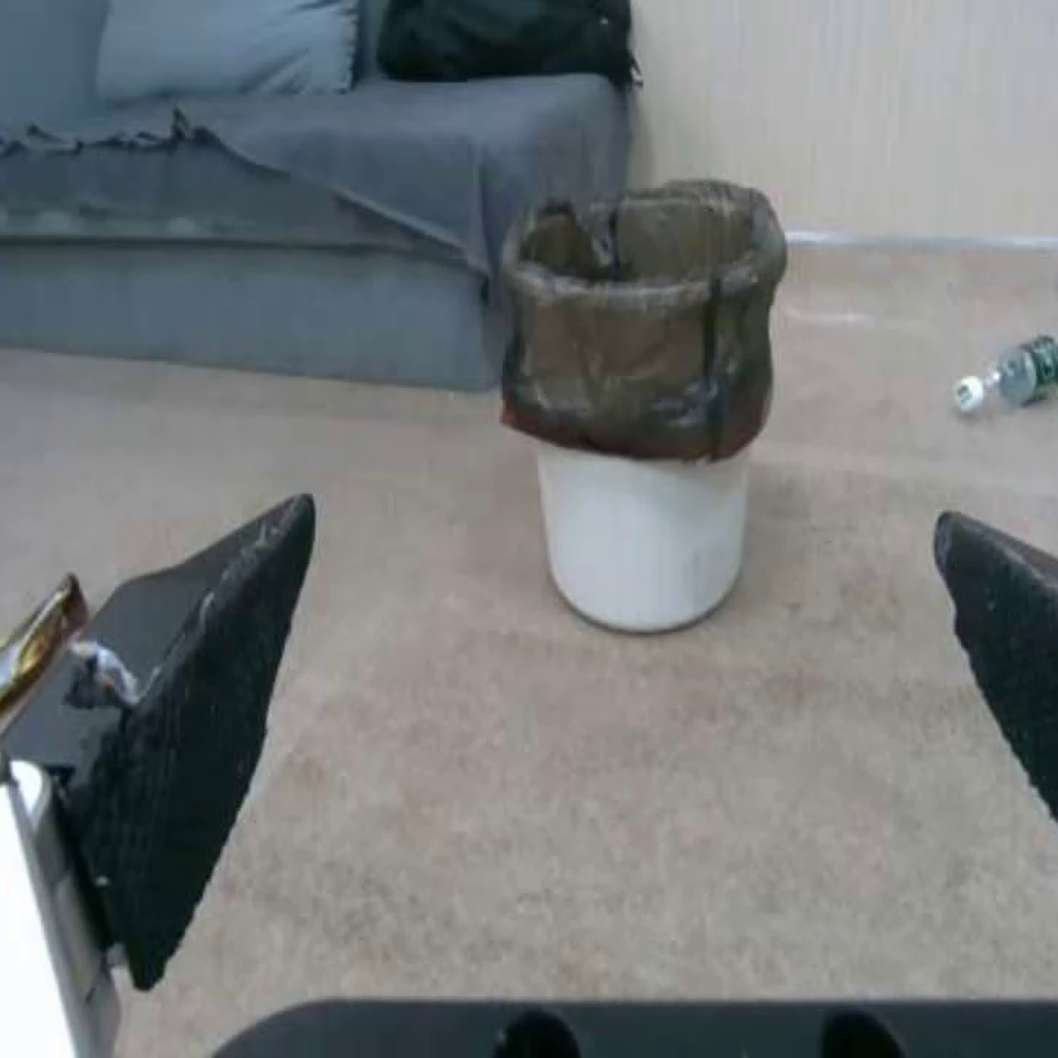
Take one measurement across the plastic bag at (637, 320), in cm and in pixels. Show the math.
Real size ~ 20.6 cm
Endpoints: (517, 319), (769, 322)
Size in the image = sqrt((769 - 517)**2 + (322 - 319)**2) = 252 px
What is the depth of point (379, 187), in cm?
103.4
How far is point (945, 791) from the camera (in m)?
0.530
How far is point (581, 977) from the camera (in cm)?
45.5
